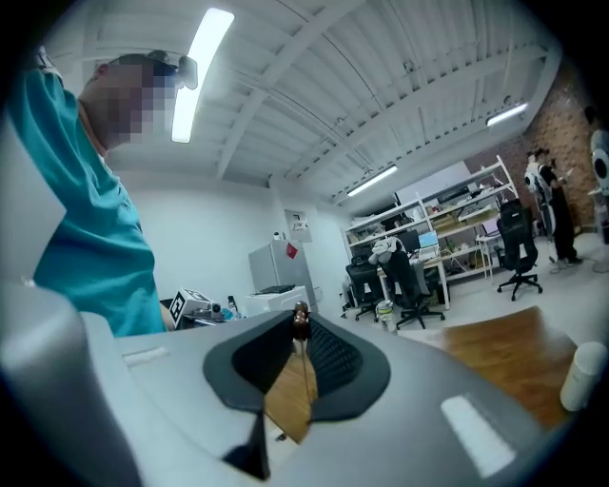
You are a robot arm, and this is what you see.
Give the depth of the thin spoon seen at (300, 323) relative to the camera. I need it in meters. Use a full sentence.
From where the picture was taken, the thin spoon seen at (300, 323) is about 0.095 m away.
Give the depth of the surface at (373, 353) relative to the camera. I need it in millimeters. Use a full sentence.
Seen from the camera, the surface at (373, 353) lies at a depth of 51 mm.
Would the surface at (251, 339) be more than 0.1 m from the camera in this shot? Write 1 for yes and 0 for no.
0
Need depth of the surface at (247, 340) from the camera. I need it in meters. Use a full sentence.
The distance between the lens and the surface at (247, 340) is 0.060 m.
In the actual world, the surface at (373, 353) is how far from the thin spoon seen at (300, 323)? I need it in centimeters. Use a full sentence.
The distance separating the surface at (373, 353) and the thin spoon seen at (300, 323) is roughly 5.6 cm.
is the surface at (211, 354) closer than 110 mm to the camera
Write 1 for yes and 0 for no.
1
